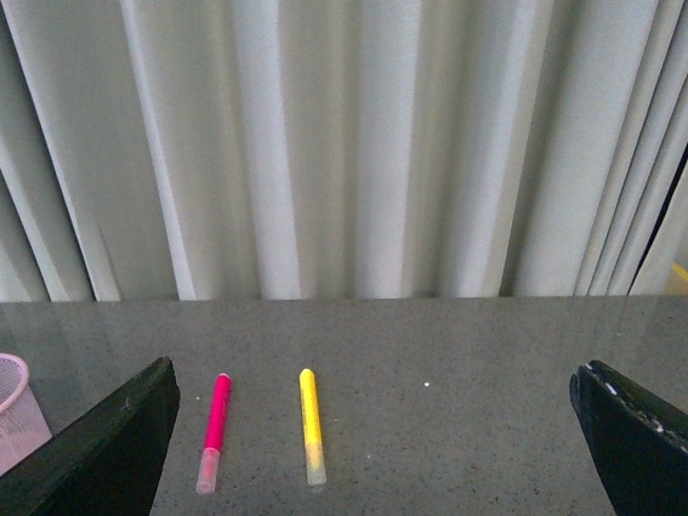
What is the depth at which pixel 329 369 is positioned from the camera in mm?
539

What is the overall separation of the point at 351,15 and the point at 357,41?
28mm

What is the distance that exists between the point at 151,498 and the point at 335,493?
13.70 inches

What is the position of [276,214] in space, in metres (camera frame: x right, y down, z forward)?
(-0.087, -0.056, 0.618)

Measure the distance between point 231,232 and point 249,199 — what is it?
5.9 cm

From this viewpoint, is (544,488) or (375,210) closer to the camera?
(544,488)

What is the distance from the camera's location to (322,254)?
68.2cm

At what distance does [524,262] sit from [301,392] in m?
0.373

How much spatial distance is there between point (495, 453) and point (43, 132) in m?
0.599

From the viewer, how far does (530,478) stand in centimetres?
41.4

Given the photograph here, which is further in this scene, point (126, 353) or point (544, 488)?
point (126, 353)

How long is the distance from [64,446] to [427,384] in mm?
480

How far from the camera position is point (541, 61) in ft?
1.675

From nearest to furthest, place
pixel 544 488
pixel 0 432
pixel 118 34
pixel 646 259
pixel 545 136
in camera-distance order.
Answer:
pixel 0 432, pixel 544 488, pixel 118 34, pixel 545 136, pixel 646 259

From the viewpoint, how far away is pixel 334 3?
527 millimetres

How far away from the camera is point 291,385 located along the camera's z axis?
1.693ft

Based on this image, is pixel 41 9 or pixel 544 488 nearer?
pixel 544 488

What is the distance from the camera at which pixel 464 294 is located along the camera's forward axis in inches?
27.12

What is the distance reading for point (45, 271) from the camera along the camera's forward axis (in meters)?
0.629

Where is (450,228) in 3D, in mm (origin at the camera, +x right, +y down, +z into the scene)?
(146, -40, 672)

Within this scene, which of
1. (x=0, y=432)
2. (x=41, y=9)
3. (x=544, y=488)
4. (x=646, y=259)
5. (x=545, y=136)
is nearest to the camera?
(x=0, y=432)

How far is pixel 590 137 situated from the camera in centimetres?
55.1

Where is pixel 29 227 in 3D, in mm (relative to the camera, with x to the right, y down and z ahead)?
(-393, -38, 587)
